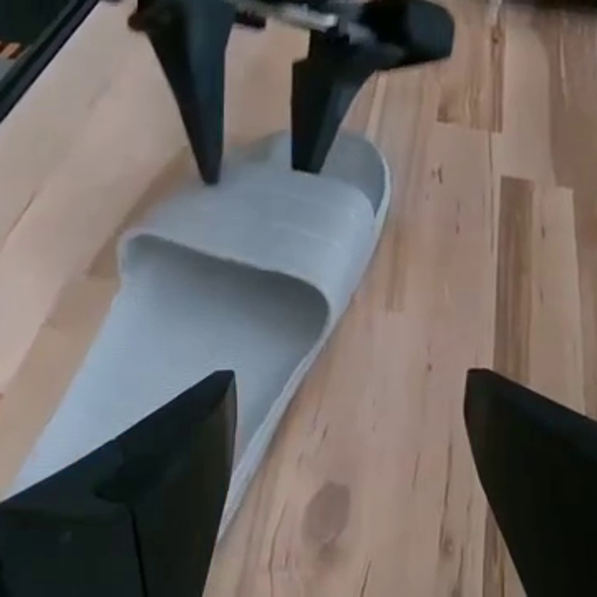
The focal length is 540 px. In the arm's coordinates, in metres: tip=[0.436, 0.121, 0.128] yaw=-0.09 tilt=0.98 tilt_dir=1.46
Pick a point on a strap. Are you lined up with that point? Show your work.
Strap: pixel (247, 224)
Spot straight below the gripper: (322, 534)
Error right in the picture ≈ -0.033 m
Error up in the picture ≈ 0.108 m
Picture right, in the arm's axes = (cos(yaw), sin(yaw)) = (cos(-0.09), sin(-0.09)) = (0.996, -0.090)
Picture up, in the arm's axes = (-sin(yaw), cos(yaw)) = (0.090, 0.996)
Move = error right × picture right + error up × picture up = -0.033 × (0.996, -0.090) + 0.108 × (0.090, 0.996) = (-0.023, 0.111) m
Goal = tip + move = (0.436, 0.121) + (-0.023, 0.111) = (0.413, 0.232) m
Distance to move = √((-0.023)² + 0.111²) = 0.113 m
Lined up (within 0.02 m)? 0.113 ≥ 0.02, so no
